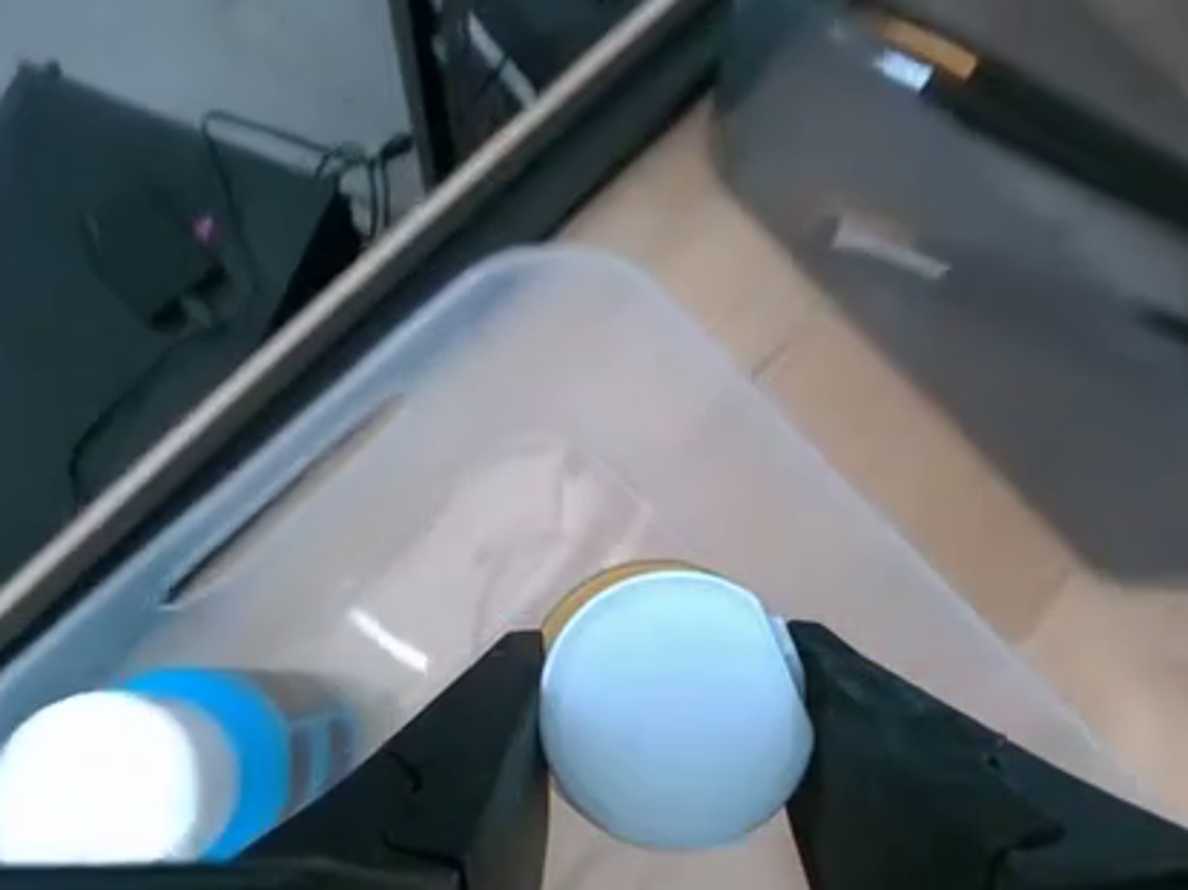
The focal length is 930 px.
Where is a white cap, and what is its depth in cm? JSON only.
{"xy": [672, 727], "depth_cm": 8.9}
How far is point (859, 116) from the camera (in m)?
0.19
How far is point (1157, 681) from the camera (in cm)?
23.1
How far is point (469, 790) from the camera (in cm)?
6.8
